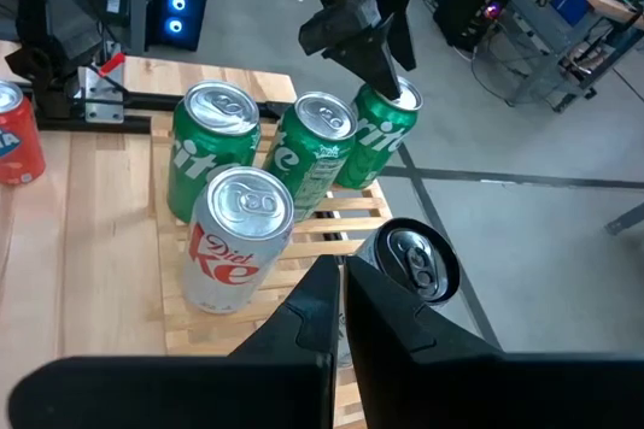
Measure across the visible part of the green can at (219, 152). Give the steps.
True size ≈ 5.8 cm
Endpoints: (173, 149), (253, 155)
Apparent size = √((253 - 173)² + (155 - 149)²) = 80 px
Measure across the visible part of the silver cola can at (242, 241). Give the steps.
True size ≈ 5.8 cm
Endpoints: (190, 231), (282, 250)
Apparent size = √((282 - 190)² + (250 - 231)²) = 94 px
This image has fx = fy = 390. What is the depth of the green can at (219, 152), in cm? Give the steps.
Distance from the camera = focal length · true size / apparent size = 390 · 5.8 / 80 = 28.3 cm
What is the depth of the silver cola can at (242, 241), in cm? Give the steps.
Distance from the camera = focal length · true size / apparent size = 390 · 5.8 / 94 = 24.1 cm
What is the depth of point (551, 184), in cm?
253.6
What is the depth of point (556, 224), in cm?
230.0
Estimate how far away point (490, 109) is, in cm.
286.2
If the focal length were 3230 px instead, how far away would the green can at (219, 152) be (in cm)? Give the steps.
Distance from the camera = focal length · true size / apparent size = 3230 · 5.8 / 80 = 234.2 cm
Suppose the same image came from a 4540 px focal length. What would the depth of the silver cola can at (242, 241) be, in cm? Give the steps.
Distance from the camera = focal length · true size / apparent size = 4540 · 5.8 / 94 = 280.1 cm
